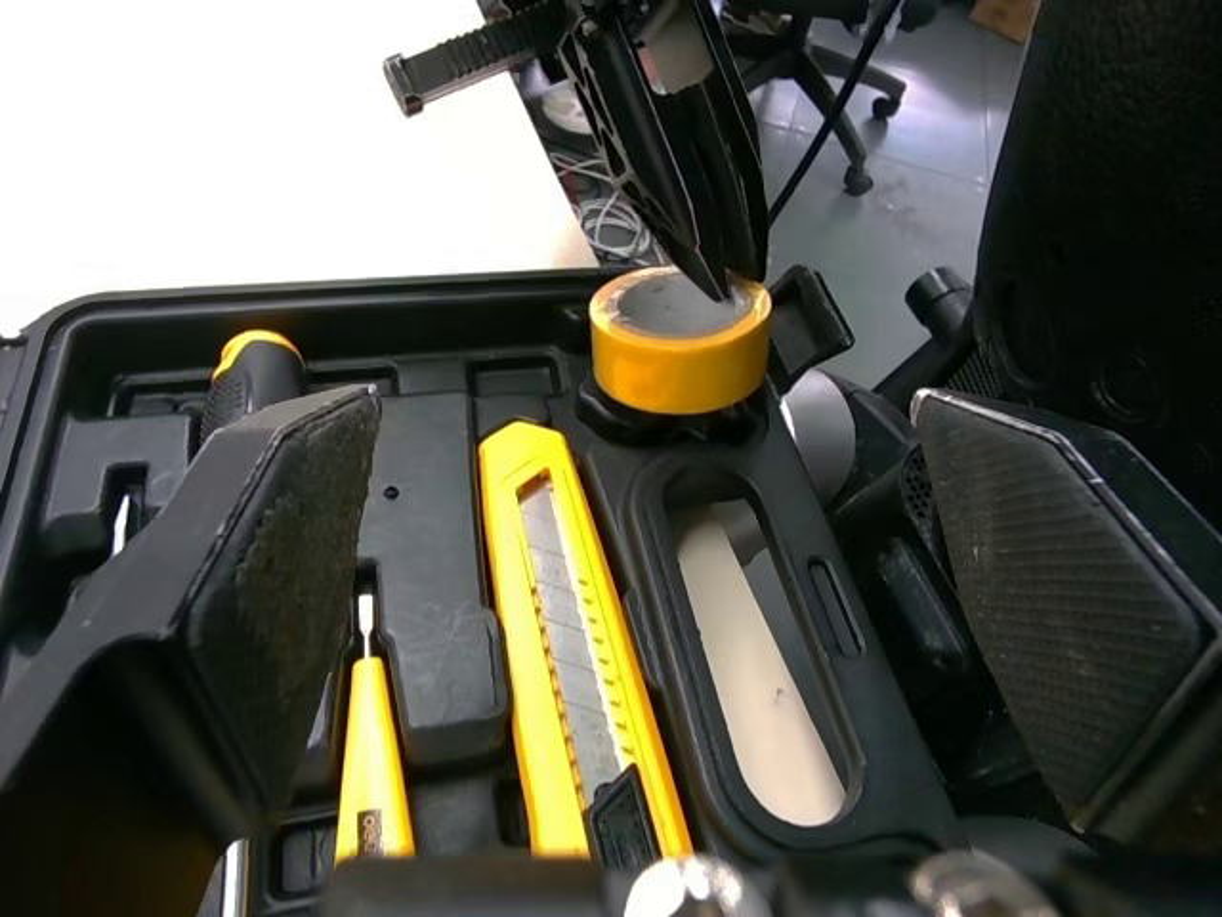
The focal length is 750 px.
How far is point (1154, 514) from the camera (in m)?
0.065
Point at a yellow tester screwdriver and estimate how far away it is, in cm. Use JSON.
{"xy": [375, 826], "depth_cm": 14.5}
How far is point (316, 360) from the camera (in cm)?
23.5
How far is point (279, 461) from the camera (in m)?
0.069
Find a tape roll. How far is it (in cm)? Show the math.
Location: (676, 352)
Opposite edges: (592, 341), (768, 341)
Apparent size = 768 − 592 = 176 px
Physical size ≈ 5.0 cm
Depth = focal length × physical size / apparent size = 750 × 5.0 / 176 = 21.3 cm
